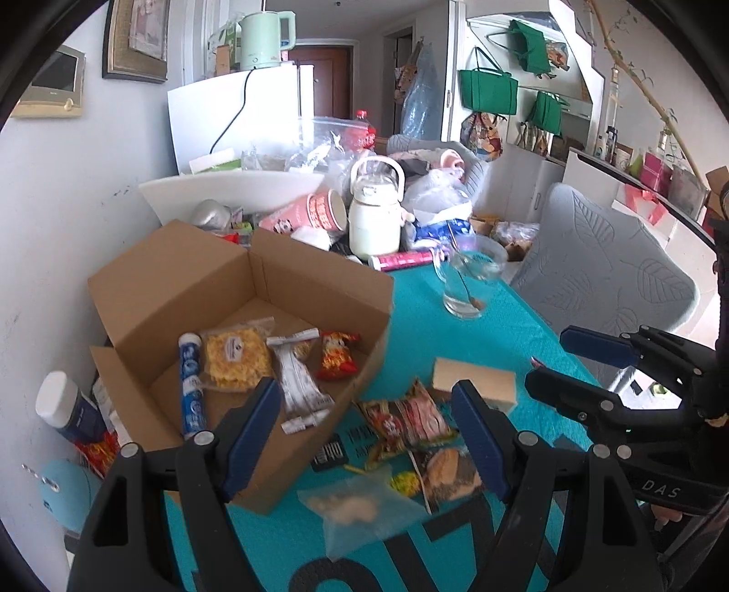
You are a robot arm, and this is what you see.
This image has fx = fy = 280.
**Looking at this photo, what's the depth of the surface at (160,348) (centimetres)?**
~28.7 centimetres

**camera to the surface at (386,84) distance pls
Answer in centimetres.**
~227.2 centimetres

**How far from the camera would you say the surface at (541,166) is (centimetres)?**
~148.1 centimetres

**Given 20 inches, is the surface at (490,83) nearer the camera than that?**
no

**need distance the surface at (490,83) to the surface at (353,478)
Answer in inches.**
~83.3 inches

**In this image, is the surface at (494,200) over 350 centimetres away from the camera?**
no

